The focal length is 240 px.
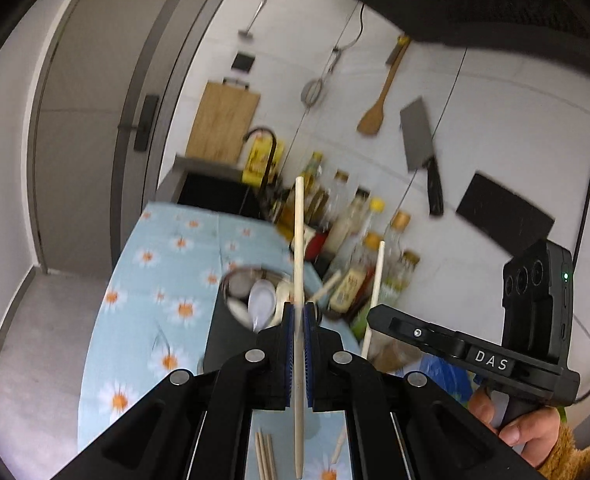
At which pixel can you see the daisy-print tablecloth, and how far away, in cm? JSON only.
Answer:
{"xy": [163, 262], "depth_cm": 43.7}

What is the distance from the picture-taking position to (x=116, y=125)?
814mm

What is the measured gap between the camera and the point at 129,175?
0.967 metres

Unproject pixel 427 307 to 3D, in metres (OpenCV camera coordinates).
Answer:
(0.245, 0.123, 0.385)

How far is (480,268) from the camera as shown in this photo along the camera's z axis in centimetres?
30.4

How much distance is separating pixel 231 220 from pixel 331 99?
62.3 centimetres

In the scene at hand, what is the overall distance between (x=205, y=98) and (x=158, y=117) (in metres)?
0.240

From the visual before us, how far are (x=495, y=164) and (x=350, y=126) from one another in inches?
19.98

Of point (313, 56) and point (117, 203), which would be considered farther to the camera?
point (117, 203)

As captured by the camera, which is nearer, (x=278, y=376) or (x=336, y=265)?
(x=278, y=376)

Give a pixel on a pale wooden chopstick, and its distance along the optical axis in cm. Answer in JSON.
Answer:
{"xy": [299, 239], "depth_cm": 13.7}

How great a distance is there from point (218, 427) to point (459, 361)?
0.123 metres

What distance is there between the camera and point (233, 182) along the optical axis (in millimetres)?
1067

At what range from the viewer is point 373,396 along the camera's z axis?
0.187 ft

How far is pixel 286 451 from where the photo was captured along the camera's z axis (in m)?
0.215

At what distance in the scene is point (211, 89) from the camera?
2.848 feet

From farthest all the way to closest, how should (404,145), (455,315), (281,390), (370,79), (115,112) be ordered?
(115,112) → (370,79) → (404,145) → (455,315) → (281,390)

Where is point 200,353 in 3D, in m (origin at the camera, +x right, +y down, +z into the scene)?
(-0.140, 0.164, 0.305)

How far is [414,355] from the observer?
0.337 m

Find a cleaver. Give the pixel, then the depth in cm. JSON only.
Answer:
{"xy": [422, 145], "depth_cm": 43.3}

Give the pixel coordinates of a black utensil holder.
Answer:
[237, 301]
